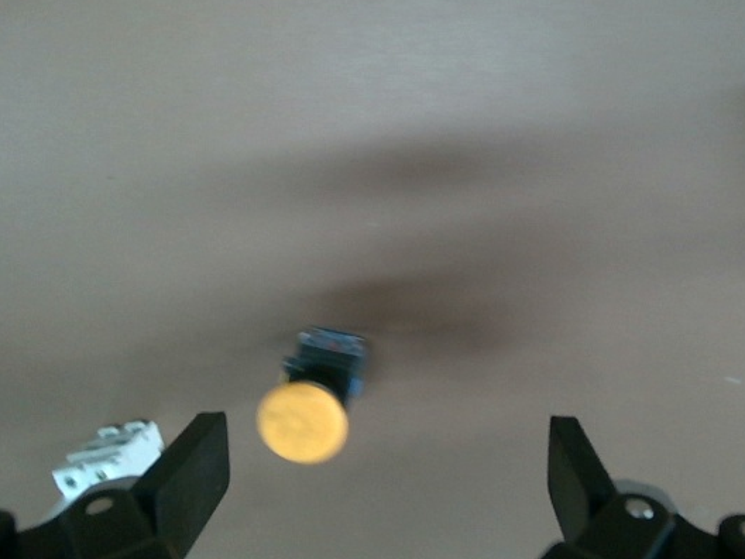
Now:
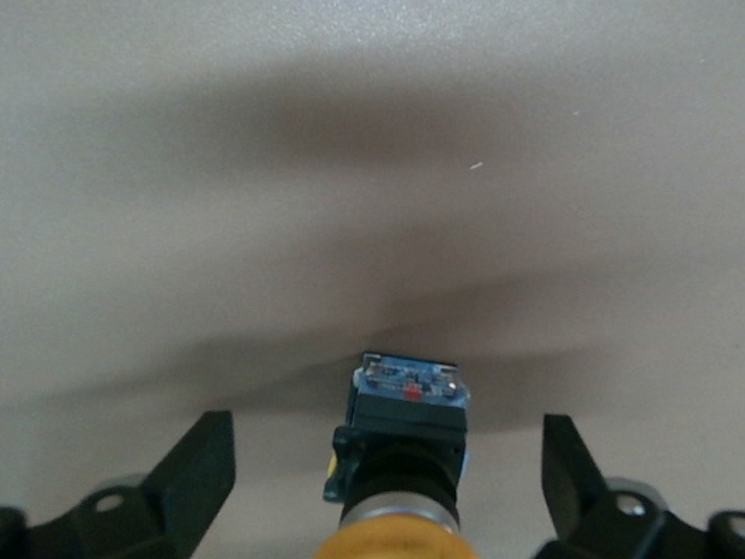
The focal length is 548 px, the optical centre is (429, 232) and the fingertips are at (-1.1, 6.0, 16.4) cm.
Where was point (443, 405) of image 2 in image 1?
[346, 353]
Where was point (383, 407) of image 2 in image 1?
[314, 351]
